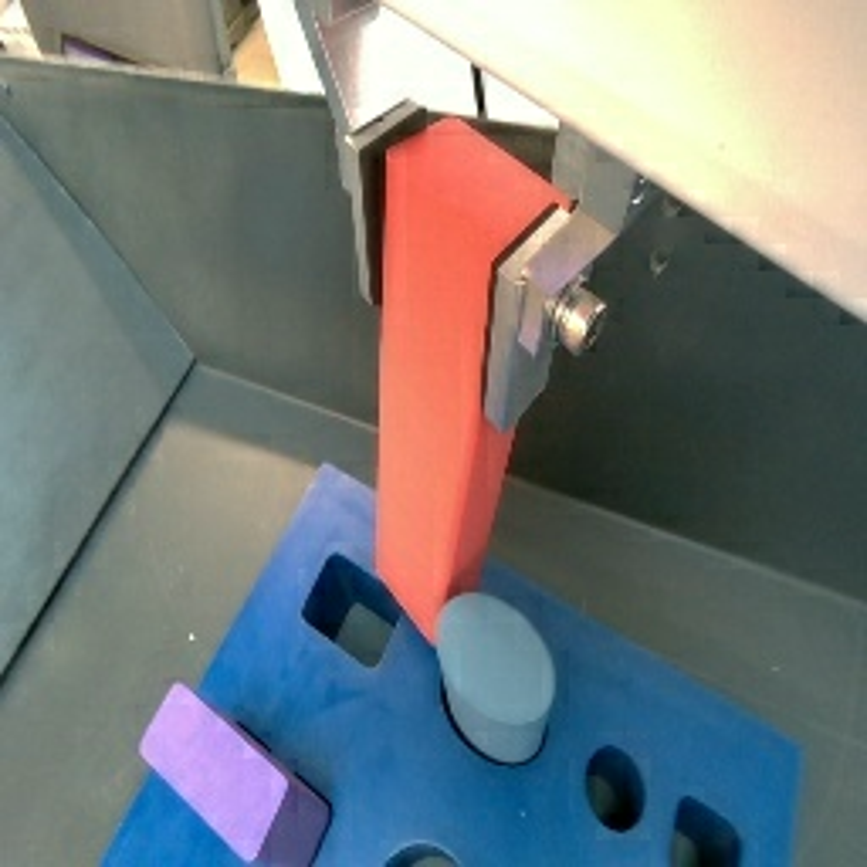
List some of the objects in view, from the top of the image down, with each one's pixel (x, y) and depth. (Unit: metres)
gray oval peg: [496, 668], 0.175 m
blue board with holes: [638, 763], 0.202 m
purple block: [265, 814], 0.163 m

